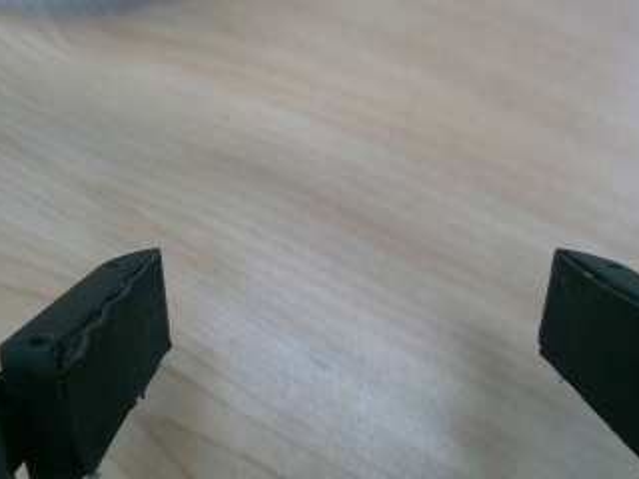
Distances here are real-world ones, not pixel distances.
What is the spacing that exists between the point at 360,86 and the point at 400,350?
100 millimetres

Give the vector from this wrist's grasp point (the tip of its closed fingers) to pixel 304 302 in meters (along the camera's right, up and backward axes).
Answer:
(-0.012, -0.011, -0.007)

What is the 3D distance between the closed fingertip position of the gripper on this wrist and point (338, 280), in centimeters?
1.2

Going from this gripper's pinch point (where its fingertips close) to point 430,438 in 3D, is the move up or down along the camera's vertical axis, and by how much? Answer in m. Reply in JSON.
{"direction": "down", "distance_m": 0.041}

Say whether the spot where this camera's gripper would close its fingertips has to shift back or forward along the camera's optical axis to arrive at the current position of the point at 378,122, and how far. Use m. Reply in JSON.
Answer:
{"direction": "forward", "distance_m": 0.042}

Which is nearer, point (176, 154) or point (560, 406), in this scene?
point (560, 406)

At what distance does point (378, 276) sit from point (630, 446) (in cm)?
6.7

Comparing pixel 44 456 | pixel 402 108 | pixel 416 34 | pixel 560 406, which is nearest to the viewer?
pixel 44 456

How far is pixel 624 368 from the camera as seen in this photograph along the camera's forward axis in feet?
0.235

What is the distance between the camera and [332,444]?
102 millimetres

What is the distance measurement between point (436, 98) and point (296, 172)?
62mm

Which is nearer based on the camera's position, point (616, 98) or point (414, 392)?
point (414, 392)

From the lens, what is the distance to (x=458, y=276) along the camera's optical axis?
0.124 meters

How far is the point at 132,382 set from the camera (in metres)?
0.078

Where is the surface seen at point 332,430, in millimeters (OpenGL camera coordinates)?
(3, -45, -103)

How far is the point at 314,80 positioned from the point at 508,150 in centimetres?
7.5

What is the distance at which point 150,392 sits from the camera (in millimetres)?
107

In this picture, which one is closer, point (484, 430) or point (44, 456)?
point (44, 456)

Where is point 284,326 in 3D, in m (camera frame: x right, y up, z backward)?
(-0.009, -0.023, -0.116)

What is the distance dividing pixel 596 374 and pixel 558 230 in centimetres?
6.5

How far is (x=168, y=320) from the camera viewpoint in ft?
0.382

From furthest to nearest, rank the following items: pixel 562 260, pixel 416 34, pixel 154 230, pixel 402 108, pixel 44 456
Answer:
pixel 416 34 → pixel 402 108 → pixel 154 230 → pixel 562 260 → pixel 44 456

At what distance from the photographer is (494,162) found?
146 mm

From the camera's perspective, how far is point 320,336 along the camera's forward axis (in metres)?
0.115

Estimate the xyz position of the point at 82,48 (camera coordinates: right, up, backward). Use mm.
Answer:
(-96, 77, -173)

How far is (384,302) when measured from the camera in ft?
0.394
